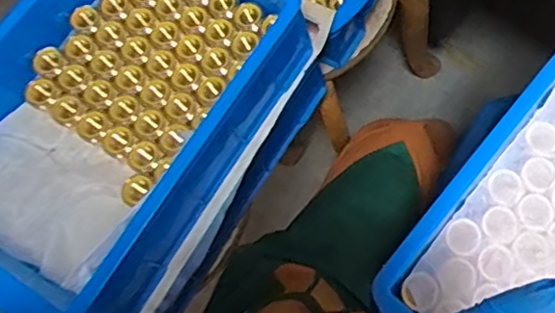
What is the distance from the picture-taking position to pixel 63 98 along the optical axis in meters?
0.63

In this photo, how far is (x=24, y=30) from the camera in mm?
614

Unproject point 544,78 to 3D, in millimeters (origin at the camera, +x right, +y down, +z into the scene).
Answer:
(223, -64, 472)

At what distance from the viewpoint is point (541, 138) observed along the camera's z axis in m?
0.49

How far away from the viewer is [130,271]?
0.61m

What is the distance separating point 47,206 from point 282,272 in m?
0.23

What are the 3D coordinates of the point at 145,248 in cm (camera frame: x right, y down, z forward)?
(-11.8, 8.4, 61.4)

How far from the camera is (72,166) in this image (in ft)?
2.03

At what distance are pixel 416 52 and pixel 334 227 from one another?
1.759ft

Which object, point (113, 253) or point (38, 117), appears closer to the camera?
point (113, 253)

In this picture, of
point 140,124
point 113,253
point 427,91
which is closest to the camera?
point 113,253

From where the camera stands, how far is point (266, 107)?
633 millimetres

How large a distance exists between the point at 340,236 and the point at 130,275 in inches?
7.70

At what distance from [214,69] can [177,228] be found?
15.6 cm

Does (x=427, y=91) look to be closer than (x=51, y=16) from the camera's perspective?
No

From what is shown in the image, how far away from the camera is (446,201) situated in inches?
18.35

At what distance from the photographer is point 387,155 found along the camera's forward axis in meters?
0.63

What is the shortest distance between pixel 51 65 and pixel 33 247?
6.83 inches

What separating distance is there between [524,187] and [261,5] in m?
0.31

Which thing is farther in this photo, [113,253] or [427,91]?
[427,91]

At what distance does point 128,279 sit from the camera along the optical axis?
60.6 centimetres

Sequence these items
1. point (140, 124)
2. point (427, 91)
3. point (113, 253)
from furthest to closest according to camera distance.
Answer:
point (427, 91), point (140, 124), point (113, 253)

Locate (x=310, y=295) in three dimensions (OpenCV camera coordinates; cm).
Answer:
(3.1, 11.7, 53.8)
